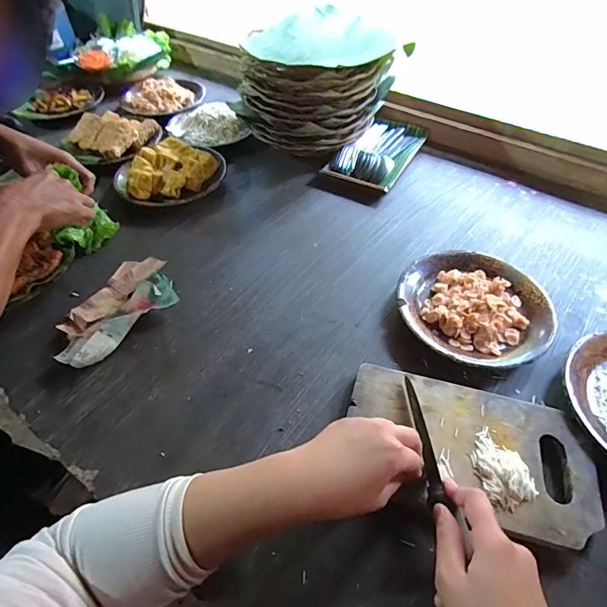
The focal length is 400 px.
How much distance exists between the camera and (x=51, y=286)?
0.527 metres

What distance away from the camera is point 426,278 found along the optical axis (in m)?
0.537

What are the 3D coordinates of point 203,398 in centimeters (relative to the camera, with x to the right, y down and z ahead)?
(-11.1, 10.6, 44.0)

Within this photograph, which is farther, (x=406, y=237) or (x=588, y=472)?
(x=406, y=237)

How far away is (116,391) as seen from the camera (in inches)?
17.57

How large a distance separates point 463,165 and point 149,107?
2.187ft

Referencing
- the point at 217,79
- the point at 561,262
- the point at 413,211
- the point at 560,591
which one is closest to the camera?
the point at 560,591

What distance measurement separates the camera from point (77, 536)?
302mm

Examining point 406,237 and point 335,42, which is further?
point 335,42

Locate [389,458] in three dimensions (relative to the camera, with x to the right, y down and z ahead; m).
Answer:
(0.067, 0.120, 0.307)

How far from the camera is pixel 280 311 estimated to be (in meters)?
0.521

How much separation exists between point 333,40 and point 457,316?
58.6cm

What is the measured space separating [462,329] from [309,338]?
0.605 feet

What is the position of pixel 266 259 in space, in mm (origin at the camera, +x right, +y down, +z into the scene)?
(-55, -64, 576)

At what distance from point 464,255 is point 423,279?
0.076 meters

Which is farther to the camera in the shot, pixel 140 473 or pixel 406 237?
pixel 406 237

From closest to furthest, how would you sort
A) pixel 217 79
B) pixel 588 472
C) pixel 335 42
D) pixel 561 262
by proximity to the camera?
pixel 588 472 → pixel 561 262 → pixel 335 42 → pixel 217 79

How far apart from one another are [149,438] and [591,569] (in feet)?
1.384

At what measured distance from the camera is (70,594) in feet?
0.891

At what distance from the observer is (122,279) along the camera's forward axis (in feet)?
1.818

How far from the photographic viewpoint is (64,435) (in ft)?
1.355

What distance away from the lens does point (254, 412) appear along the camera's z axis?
1.410 feet

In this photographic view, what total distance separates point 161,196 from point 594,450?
66.3cm
